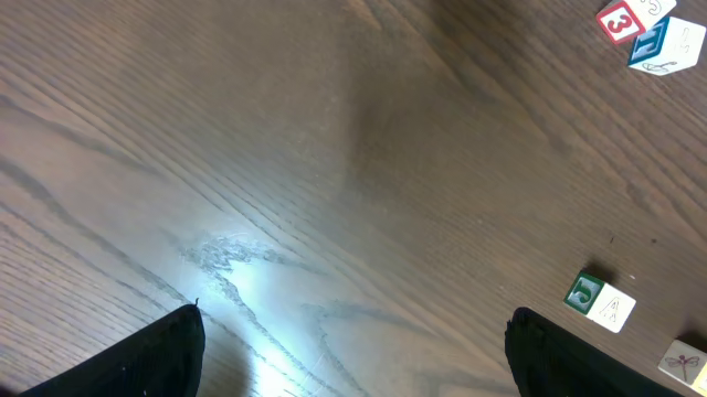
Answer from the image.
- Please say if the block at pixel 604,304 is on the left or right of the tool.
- right
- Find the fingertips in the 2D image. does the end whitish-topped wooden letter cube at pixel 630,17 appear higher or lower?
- higher
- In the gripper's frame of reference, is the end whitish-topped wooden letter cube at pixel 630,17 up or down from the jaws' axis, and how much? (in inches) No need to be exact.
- 3 inches up
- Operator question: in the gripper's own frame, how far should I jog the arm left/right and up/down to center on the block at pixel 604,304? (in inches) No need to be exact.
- 7 inches right, then 5 inches down
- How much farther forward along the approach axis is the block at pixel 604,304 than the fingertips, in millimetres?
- about 136 millimetres
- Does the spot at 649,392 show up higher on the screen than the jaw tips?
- no
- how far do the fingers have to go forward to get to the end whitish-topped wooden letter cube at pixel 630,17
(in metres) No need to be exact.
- about 0.22 metres
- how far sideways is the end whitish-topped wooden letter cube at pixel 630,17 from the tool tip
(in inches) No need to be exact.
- 8 inches right
